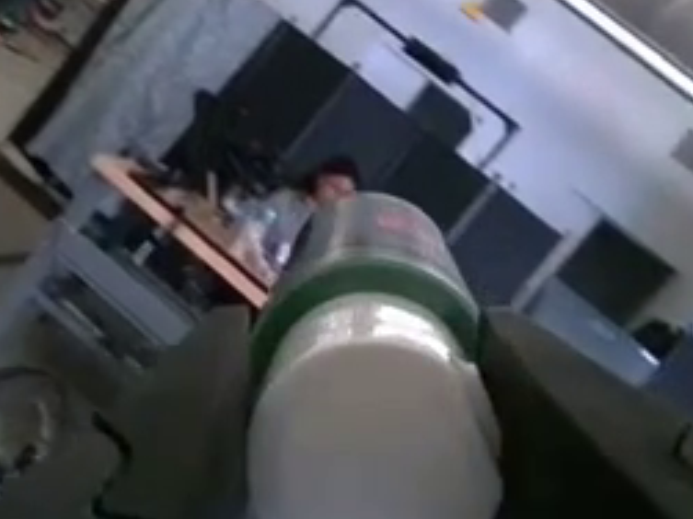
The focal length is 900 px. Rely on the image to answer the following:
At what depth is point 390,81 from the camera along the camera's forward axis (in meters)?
4.88

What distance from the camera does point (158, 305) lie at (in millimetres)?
3077

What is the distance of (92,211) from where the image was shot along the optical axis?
10.240 ft

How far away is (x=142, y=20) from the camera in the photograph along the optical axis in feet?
15.66

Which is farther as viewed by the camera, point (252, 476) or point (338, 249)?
point (338, 249)

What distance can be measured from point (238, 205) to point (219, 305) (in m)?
0.52

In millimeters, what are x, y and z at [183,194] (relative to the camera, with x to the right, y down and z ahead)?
(-615, -246, 3330)

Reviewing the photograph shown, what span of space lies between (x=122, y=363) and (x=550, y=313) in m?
1.53

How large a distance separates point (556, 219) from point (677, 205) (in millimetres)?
724

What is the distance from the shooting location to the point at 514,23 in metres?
5.13

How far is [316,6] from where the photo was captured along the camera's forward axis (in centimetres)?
499.5

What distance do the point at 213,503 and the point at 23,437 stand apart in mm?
2056

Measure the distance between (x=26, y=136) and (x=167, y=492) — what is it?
17.281 feet

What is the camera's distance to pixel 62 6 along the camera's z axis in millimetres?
4880

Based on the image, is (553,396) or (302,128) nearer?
(553,396)

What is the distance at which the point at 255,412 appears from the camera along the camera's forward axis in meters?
0.09

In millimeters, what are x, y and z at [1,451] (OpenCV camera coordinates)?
(-753, 416, 1936)

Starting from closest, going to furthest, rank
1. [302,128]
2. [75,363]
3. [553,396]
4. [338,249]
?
[553,396] < [338,249] < [75,363] < [302,128]

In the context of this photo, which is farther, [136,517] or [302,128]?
[302,128]

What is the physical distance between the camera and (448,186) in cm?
479.8

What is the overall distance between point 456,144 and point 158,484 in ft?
16.21

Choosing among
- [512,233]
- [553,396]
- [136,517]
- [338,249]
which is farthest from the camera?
[512,233]

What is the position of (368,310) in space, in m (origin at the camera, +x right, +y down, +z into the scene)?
(0.002, 0.005, 0.099)
